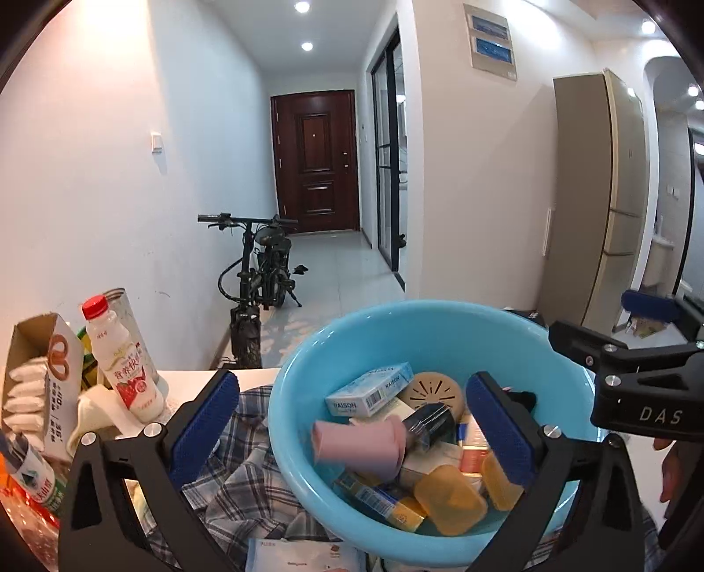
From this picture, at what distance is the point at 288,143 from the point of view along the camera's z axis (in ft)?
10.870

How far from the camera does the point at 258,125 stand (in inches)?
100.40

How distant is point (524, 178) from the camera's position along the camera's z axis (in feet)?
4.155

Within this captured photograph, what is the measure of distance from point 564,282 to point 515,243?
1.411 feet

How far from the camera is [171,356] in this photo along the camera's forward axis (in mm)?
1003

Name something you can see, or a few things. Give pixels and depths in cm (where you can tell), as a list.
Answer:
- snack carton (44,387)
- light blue basin (308,387): 24.1 cm
- pink folded case (359,442): 17.8 cm
- bicycle (260,282)
- packet (304,557)
- strawberry drink bottle (121,361)

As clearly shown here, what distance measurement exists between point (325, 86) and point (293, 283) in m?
3.012

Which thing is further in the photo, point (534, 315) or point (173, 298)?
point (534, 315)

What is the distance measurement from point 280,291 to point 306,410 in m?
1.731

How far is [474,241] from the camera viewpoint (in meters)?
1.431

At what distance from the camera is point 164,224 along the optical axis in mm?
995

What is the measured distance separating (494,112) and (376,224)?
81.60 inches

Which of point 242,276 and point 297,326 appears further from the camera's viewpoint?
point 297,326

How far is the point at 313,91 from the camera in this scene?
2.953 meters

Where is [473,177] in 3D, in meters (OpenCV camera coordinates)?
(0.667, -0.634, 1.262)

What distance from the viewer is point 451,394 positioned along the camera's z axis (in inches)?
11.08

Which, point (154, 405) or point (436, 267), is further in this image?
point (436, 267)

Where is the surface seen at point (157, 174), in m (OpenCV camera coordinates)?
(-0.861, -0.531, 0.892)
